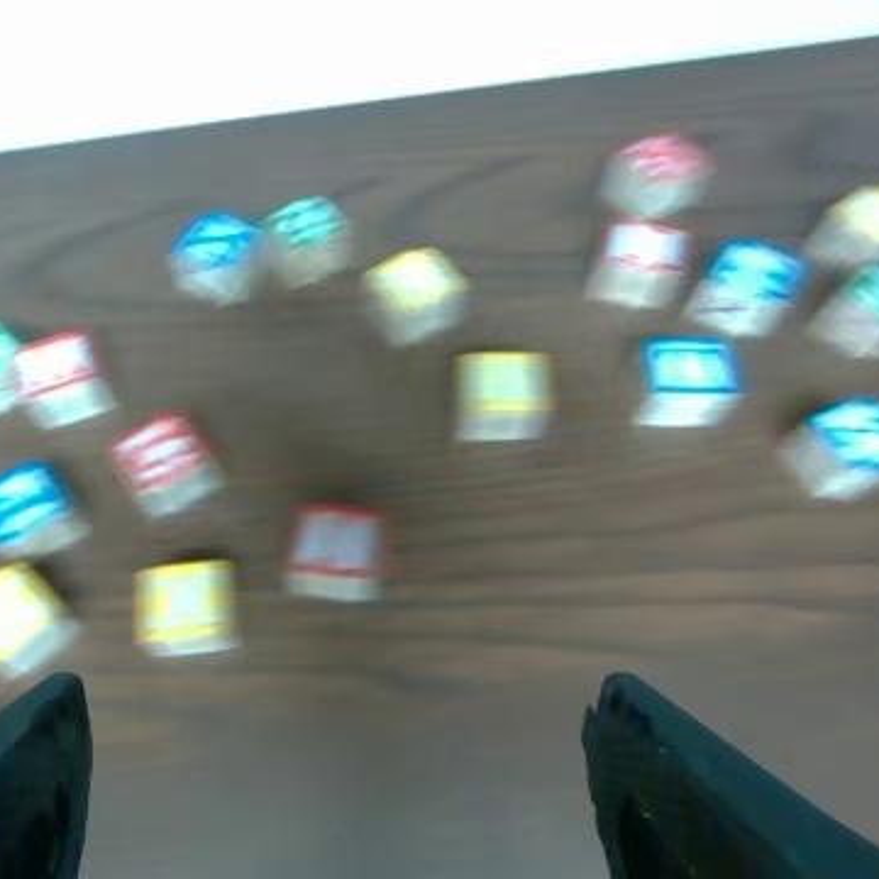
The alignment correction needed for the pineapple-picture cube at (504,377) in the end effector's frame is 7.7 centimetres to the right and 6.0 centimetres down.
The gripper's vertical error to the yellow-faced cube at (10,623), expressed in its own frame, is 13.2 centimetres down.
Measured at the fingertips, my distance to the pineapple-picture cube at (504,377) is 28.1 centimetres.
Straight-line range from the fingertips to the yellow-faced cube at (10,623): 25.7 centimetres.
